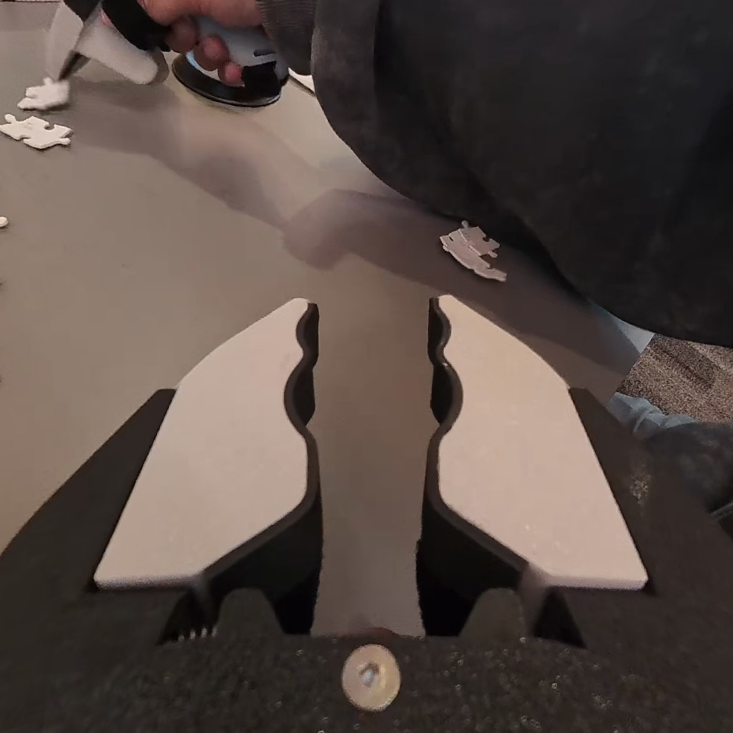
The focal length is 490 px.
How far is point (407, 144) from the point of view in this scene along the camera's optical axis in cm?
30.8

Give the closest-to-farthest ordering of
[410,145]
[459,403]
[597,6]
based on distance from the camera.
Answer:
[459,403] → [597,6] → [410,145]

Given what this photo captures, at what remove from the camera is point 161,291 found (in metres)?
0.263

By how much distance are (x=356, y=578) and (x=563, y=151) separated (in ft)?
0.799

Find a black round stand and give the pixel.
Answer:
(232, 93)

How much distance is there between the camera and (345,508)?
0.222 m

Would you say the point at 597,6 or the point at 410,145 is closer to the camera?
the point at 597,6

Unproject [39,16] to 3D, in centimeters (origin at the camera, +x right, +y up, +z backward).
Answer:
(-26.7, 28.8, -38.8)

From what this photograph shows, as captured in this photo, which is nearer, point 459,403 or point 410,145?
point 459,403

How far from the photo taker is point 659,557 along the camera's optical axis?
65 millimetres

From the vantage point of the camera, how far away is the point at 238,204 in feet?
1.060

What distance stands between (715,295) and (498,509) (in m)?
0.290

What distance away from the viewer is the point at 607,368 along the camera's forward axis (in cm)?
33.5

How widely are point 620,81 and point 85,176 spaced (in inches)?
12.08

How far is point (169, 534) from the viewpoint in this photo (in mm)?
69

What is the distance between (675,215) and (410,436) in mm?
196

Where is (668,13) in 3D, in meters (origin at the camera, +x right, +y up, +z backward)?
(0.141, 0.166, -0.214)

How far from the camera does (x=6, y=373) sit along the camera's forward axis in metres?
0.213
